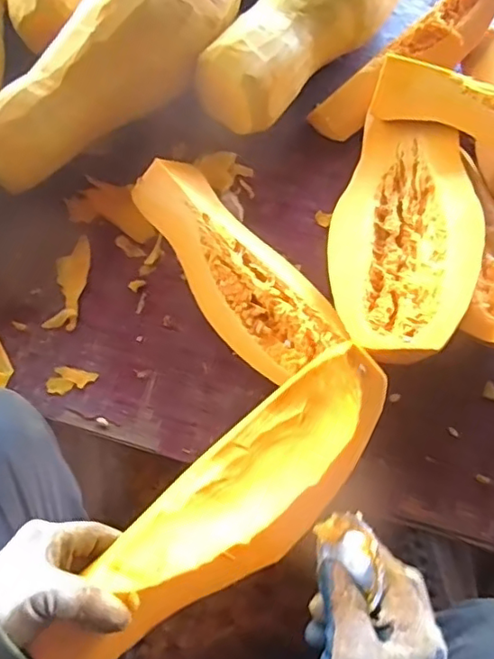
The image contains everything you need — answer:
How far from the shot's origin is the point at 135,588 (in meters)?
0.398

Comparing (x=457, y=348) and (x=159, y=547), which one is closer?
(x=159, y=547)

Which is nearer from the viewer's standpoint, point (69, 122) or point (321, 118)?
point (69, 122)

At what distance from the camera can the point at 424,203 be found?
623 millimetres

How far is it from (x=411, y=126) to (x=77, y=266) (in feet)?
1.352

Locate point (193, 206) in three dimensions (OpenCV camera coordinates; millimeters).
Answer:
(-56, -128, 603)

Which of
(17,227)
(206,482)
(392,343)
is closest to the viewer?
(206,482)

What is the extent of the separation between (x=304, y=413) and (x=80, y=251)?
1.038ft

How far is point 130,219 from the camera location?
66.1 centimetres

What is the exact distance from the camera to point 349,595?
38.2 cm

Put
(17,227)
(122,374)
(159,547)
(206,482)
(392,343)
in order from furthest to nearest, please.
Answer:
(17,227), (122,374), (392,343), (206,482), (159,547)

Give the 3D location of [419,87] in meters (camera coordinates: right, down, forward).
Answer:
(0.191, -0.268, 0.640)

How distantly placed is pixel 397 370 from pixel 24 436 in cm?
36.3

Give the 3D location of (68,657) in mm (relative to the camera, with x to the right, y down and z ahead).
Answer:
(-115, 211, 376)

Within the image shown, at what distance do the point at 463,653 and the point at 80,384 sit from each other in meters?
0.406

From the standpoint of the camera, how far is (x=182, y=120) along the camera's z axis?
70.1 centimetres

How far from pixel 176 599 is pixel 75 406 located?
0.233m

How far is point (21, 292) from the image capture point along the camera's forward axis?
61.2 centimetres

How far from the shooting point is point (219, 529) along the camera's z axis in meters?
0.434

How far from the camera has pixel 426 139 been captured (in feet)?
2.165

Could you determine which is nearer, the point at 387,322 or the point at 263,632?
the point at 387,322

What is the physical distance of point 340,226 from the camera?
23.92 inches

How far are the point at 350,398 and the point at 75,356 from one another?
28.7 centimetres
